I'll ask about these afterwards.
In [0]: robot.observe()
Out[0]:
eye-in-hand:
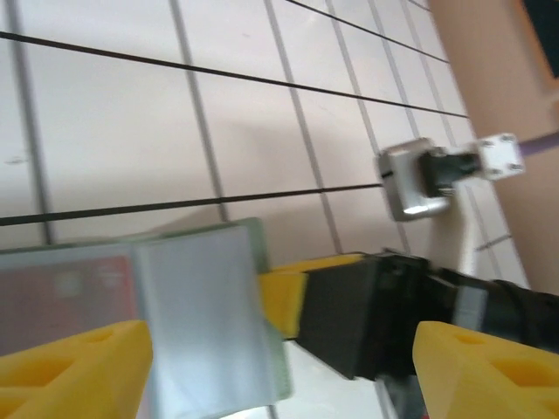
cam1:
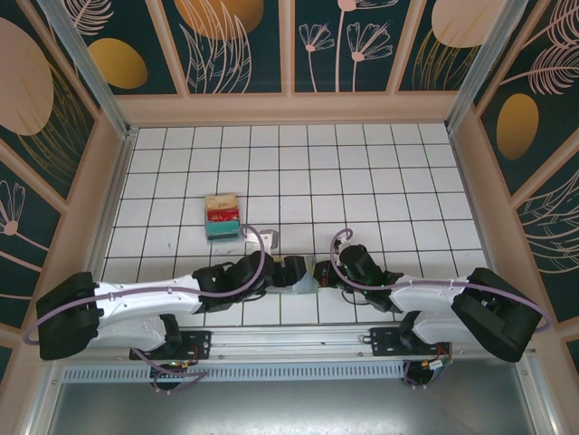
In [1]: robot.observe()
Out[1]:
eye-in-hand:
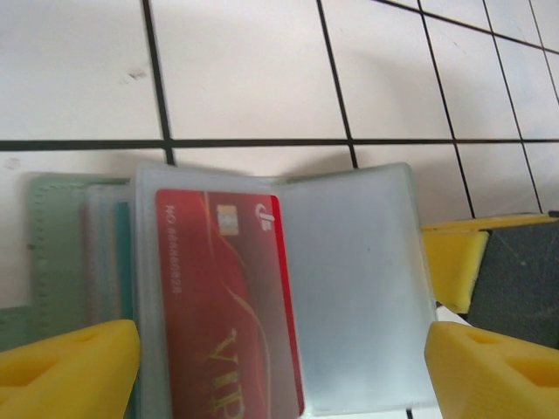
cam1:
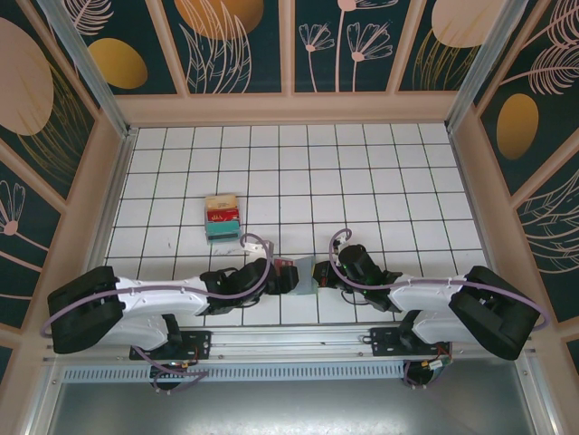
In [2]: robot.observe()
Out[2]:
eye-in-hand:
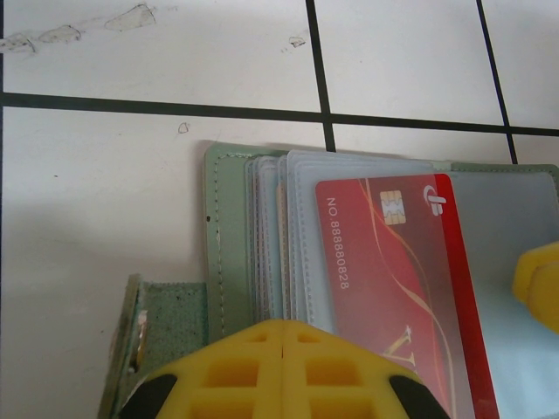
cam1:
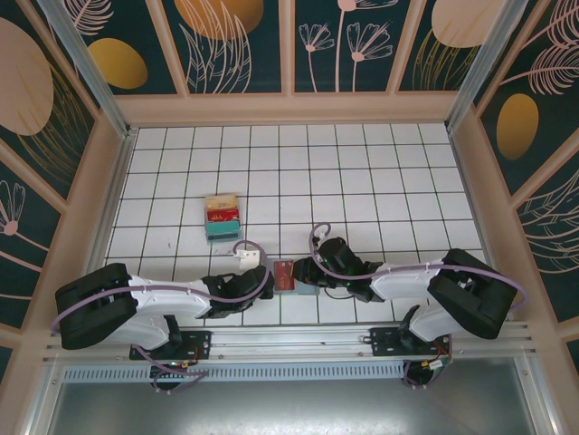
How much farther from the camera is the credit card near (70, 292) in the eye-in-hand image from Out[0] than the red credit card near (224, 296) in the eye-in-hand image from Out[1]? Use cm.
4.1

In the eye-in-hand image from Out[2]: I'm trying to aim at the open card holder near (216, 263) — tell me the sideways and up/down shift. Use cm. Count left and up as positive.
(+1.9, +1.6)

